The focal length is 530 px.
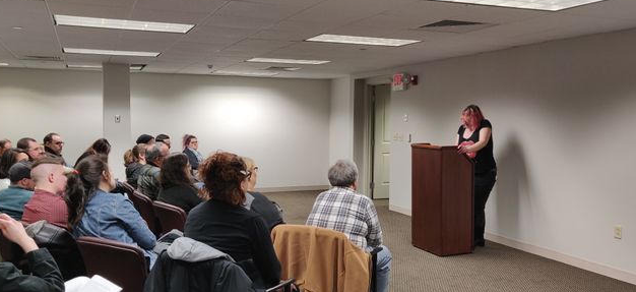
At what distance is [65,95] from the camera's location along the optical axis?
929cm

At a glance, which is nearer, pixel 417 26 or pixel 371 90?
pixel 417 26

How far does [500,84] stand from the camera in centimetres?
603

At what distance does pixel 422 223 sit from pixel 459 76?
6.87ft

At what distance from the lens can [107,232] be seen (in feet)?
9.13

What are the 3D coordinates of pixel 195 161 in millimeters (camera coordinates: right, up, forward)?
(-1693, -211, 7368)

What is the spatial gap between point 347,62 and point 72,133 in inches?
203

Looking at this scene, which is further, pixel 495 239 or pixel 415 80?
pixel 415 80

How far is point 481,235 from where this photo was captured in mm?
5907

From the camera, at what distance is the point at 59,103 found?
30.4 feet

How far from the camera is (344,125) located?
9.96 meters

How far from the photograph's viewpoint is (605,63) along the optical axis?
15.8 ft

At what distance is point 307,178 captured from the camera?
35.4 ft

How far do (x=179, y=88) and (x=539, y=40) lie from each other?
6.53 metres

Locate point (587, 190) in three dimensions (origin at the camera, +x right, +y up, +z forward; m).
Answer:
(2.54, -0.42, 4.99)

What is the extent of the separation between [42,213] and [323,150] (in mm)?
8108

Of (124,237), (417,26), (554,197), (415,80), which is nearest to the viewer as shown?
(124,237)

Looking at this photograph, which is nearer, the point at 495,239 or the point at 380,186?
the point at 495,239

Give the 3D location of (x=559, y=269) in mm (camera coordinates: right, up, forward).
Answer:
(2273, -1158, 4993)

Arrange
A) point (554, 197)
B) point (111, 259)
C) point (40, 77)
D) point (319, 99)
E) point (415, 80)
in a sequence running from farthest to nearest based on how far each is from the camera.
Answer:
point (319, 99)
point (40, 77)
point (415, 80)
point (554, 197)
point (111, 259)

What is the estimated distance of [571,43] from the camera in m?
5.12

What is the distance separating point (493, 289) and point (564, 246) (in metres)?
1.31

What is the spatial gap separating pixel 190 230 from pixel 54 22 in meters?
2.96
